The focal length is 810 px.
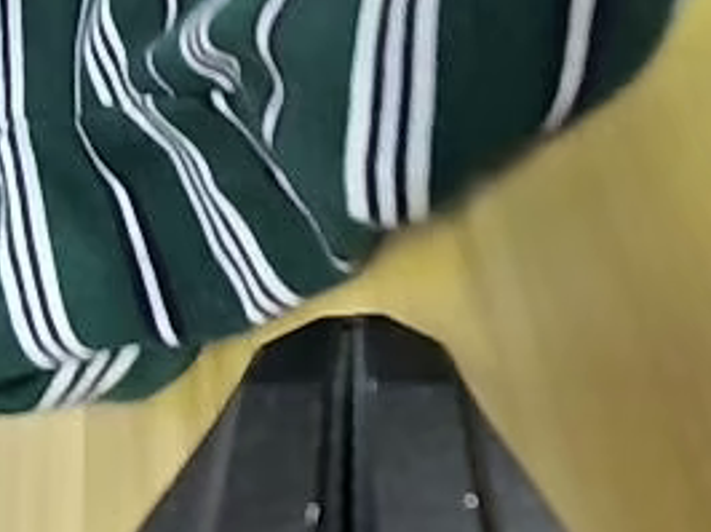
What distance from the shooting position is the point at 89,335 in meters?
0.146

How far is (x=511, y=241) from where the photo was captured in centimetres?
11.6

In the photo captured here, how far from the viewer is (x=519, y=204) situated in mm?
116

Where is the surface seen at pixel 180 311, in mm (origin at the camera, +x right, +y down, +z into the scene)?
(-30, 8, 140)

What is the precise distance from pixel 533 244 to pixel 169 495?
0.065 metres

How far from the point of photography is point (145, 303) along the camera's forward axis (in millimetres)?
141

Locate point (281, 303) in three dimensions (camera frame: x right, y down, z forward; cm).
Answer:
(-1.2, 0.6, 12.6)

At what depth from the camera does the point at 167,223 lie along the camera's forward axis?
0.141 m

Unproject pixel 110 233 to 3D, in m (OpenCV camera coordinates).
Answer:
(-0.044, -0.006, 0.144)

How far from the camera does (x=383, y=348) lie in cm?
8.1

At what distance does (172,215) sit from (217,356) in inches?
1.04

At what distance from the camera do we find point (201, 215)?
0.444ft

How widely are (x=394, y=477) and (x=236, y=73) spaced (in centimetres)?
8.0

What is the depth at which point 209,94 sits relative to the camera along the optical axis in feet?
0.428

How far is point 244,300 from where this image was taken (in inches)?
5.17
